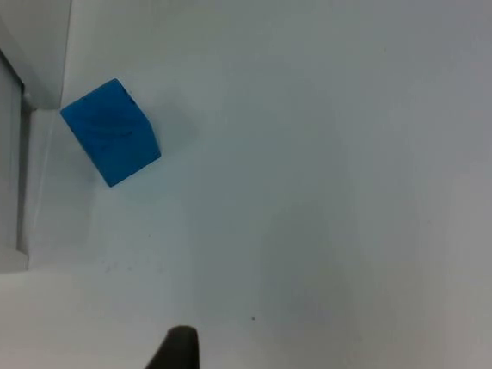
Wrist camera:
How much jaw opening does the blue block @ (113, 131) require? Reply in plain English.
It measures about 4.9 centimeters.
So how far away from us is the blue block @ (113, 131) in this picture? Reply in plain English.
37.7 centimeters.
